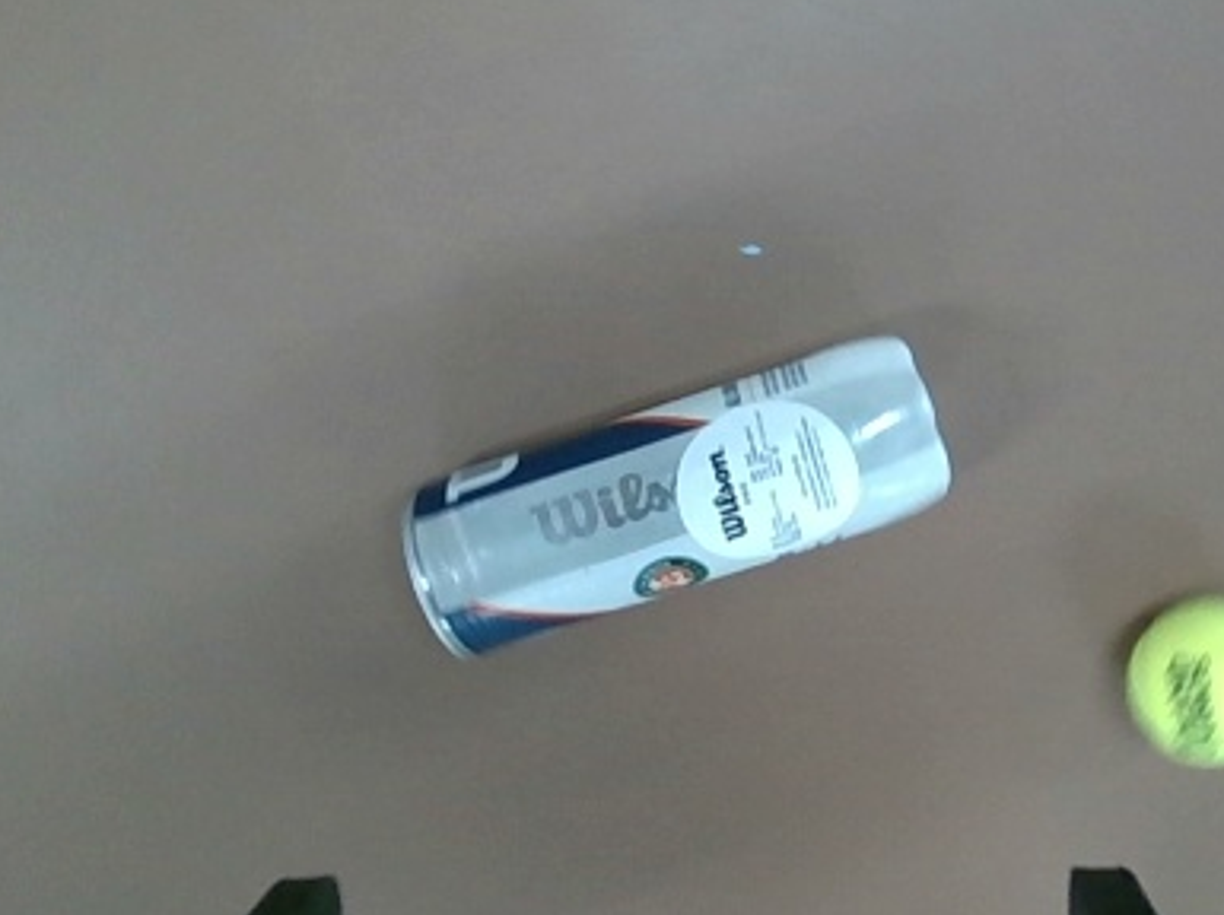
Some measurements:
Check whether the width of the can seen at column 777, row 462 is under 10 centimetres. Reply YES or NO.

YES

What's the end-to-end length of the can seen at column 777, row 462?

Looks like 20.9 centimetres.

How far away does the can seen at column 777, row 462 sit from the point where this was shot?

It's 46.8 centimetres away.

